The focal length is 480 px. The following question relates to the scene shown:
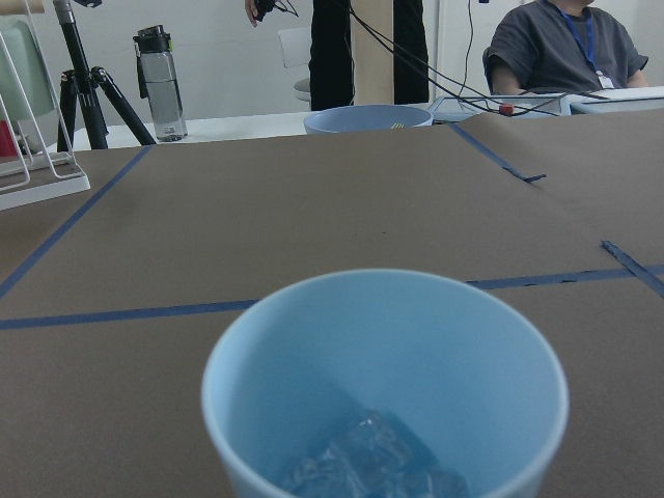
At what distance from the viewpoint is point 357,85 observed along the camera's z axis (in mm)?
1172

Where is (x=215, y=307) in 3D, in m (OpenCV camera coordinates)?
(-0.070, 0.033, 0.288)

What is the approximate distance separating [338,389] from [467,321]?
0.05 m

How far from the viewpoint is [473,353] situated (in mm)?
138

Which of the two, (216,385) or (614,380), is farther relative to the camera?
(614,380)

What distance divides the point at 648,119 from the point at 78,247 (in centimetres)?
66.8

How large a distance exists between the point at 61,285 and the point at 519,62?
1579mm

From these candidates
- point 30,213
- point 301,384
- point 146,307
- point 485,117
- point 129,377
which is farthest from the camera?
point 485,117

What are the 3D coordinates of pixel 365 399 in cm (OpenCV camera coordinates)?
(1.1, 5.0, 16.3)

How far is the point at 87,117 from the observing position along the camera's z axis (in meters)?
0.72

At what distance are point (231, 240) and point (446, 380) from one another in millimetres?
251

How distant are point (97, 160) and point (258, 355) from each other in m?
0.55

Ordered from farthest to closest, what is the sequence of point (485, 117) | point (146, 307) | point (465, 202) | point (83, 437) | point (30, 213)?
point (485, 117) → point (30, 213) → point (465, 202) → point (146, 307) → point (83, 437)

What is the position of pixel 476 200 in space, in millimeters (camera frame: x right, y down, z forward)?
(122, -43, 410)

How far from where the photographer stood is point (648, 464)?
179 mm

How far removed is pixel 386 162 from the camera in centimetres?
52.0

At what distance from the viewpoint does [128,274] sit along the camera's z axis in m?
0.33

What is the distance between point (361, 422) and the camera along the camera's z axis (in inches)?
6.52

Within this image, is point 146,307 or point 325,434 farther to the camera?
point 146,307

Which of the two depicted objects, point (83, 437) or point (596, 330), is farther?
point (596, 330)

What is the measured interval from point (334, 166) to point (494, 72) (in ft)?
4.25

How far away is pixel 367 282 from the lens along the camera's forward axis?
0.464ft

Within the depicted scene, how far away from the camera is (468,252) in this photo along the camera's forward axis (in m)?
0.33
